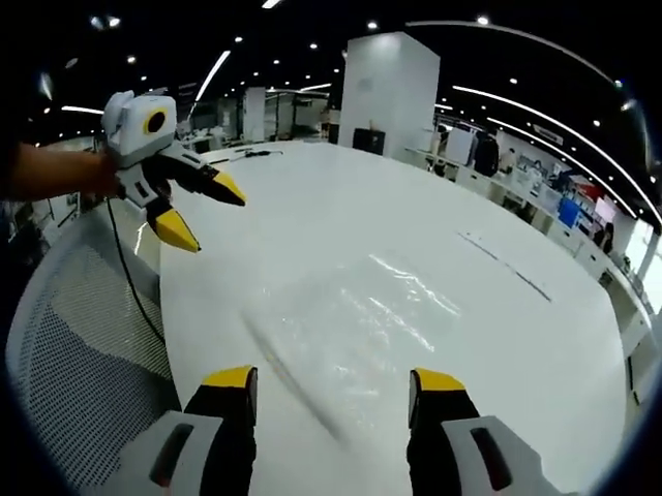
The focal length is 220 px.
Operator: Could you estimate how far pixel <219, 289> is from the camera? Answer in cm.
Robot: 25.9 cm
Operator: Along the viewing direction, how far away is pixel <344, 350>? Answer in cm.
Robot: 21.0 cm
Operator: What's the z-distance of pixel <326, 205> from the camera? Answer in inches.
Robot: 19.7 in
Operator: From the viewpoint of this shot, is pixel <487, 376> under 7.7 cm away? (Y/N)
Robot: N
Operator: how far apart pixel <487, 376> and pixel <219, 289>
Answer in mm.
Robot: 347 mm
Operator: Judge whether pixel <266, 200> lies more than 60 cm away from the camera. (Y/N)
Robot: N
